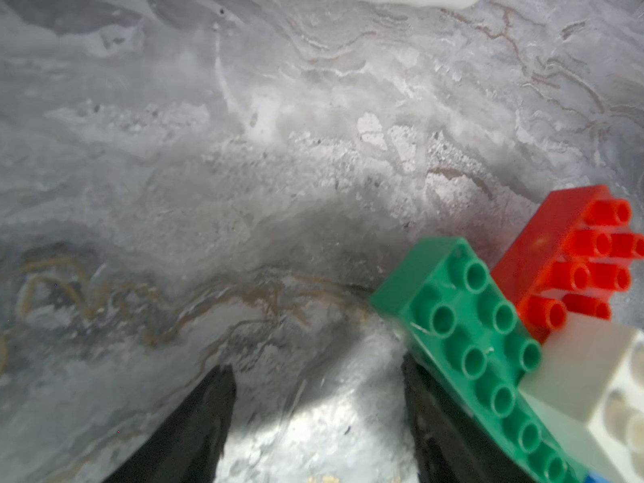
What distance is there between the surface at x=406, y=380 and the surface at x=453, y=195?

About 0.080 m.

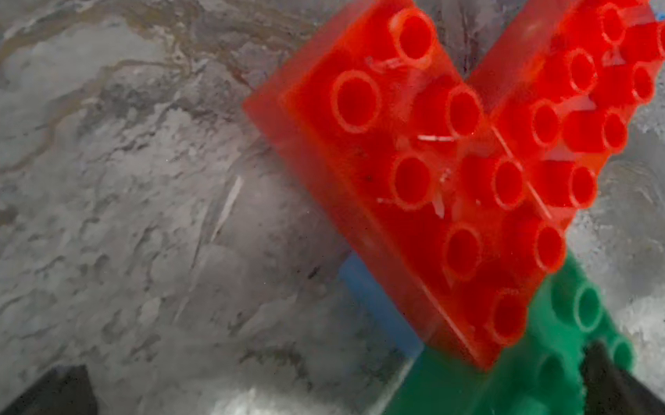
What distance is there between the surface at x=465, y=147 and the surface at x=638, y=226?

About 0.128 m.

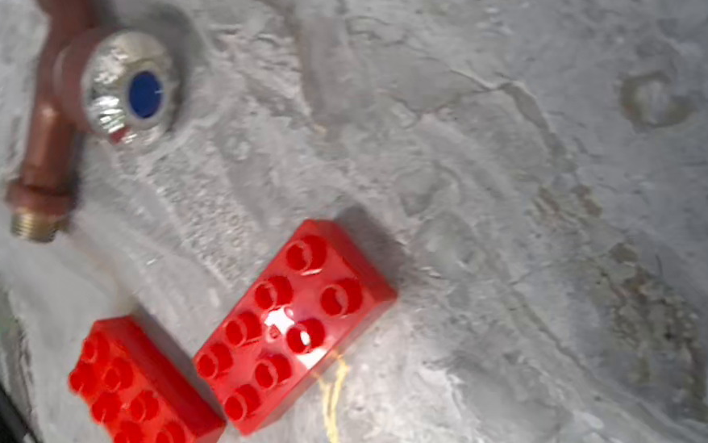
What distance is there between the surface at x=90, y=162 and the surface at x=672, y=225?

About 0.210 m.

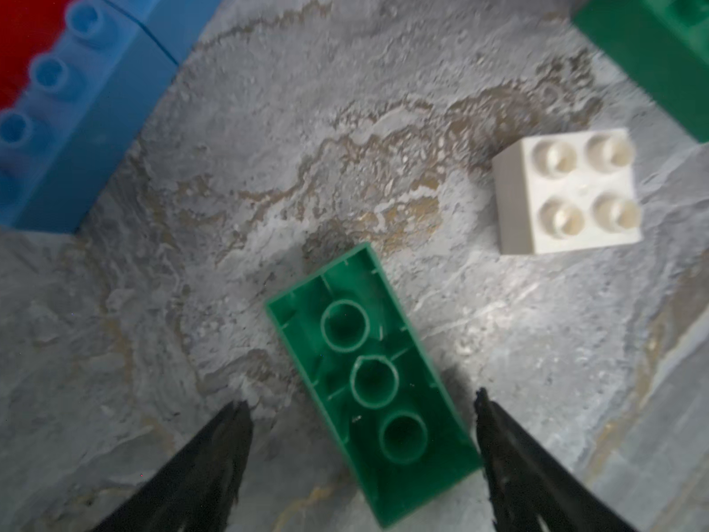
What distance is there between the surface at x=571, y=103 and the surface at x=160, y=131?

About 0.142 m.

